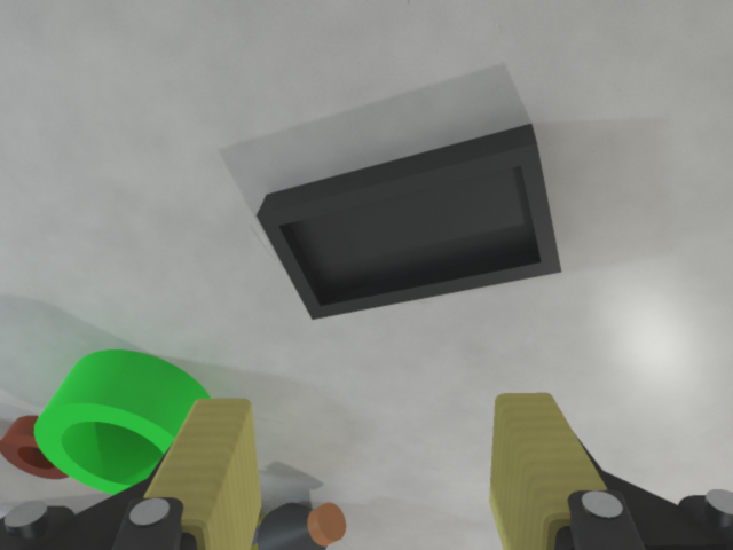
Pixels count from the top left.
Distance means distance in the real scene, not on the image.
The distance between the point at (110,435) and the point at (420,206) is 0.318 meters.
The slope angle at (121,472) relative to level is 90 degrees.
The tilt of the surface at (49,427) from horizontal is 0 degrees.
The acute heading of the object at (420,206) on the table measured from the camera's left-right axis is 20 degrees.
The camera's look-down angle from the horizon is 51 degrees.
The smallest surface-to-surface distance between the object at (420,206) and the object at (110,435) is 0.130 meters.
